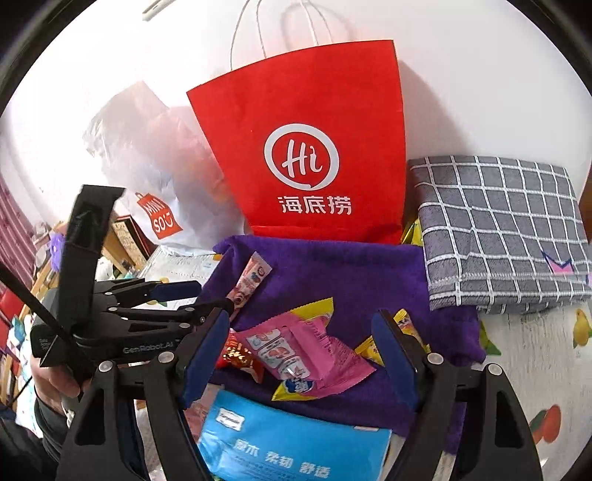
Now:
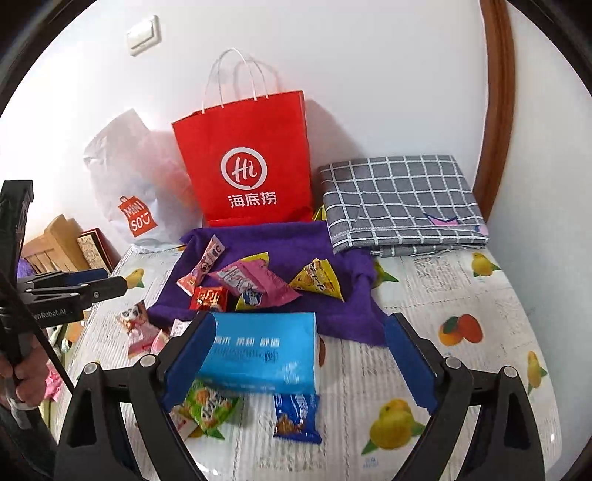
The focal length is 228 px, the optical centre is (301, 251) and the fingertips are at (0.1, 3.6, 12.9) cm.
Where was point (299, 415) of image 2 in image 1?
out of view
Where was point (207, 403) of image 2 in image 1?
out of view
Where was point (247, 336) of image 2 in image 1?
[283, 454]
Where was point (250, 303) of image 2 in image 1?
[296, 391]
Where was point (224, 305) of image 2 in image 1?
[260, 374]
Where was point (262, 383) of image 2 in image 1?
out of view
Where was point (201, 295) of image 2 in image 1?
[230, 347]
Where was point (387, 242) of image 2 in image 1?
[504, 301]
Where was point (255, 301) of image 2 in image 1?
[304, 388]
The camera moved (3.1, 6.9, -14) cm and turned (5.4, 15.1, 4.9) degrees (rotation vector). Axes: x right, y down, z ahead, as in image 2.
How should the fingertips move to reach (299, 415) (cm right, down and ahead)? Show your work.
In image 1: out of view, so can't triangulate
Estimated depth ≈ 20.6 cm
Right of the camera ≈ -0.2 cm
Down from the camera ≈ 18.1 cm
From the fingertips = (right, down, depth) − fingertips = (-0.2, 18.1, 20.6) − (0.1, 3.6, 12.9) = (-0.3, 14.5, 7.7) cm
Between the fingers? no
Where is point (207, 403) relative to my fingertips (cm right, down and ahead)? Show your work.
In image 1: out of view, so can't triangulate
Estimated depth ≈ 19.7 cm
Right of the camera ≈ -10.5 cm
Down from the camera ≈ 16.8 cm
From the fingertips = (right, down, depth) − fingertips = (-10.5, 16.8, 19.7) − (0.1, 3.6, 12.9) = (-10.6, 13.2, 6.8) cm
Between the fingers? no
